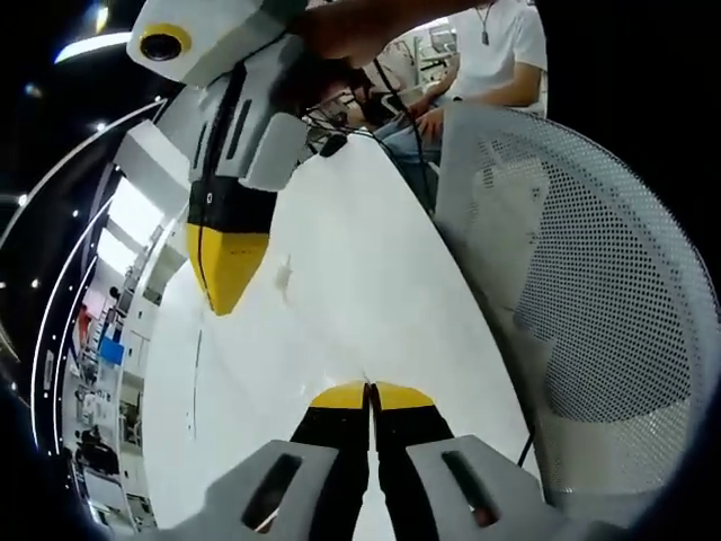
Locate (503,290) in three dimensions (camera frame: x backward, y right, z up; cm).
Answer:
(-22.3, 14.5, -2.2)

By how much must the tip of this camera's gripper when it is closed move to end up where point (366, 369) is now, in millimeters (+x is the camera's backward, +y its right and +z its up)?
(-128, 3, -61)

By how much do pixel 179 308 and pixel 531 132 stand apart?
965 mm

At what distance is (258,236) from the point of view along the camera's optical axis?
9.7 centimetres

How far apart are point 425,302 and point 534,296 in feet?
0.40

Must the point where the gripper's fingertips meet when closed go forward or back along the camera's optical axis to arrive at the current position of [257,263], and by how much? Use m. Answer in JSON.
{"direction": "back", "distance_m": 0.020}

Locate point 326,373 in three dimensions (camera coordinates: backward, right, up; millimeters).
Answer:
(-272, -49, -128)

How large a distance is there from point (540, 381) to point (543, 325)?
0.06 m

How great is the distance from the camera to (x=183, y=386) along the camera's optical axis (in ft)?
1.35

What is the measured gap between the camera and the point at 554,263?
0.15 meters

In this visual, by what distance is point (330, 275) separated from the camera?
1.173 ft

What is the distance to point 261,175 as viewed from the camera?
0.08 metres

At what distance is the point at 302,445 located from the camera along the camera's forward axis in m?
0.05

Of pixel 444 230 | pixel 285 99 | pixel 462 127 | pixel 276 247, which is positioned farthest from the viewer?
pixel 276 247

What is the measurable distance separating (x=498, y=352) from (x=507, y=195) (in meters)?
0.15

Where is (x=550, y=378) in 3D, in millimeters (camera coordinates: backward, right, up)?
(-154, 170, -100)

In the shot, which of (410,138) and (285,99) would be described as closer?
(285,99)

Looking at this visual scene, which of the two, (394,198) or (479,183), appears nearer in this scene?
(479,183)

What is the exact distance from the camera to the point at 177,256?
2.18 m

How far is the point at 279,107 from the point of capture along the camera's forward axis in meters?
0.07

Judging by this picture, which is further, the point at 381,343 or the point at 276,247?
the point at 276,247

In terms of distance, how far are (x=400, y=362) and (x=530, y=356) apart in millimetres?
138

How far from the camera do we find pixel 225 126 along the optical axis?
88 millimetres

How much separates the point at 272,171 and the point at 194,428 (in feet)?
1.83

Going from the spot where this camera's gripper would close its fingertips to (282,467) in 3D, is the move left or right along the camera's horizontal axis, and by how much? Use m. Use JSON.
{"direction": "left", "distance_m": 0.019}

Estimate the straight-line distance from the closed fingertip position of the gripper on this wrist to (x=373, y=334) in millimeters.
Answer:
151

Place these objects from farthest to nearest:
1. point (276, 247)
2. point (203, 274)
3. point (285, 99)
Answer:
point (276, 247) > point (203, 274) > point (285, 99)
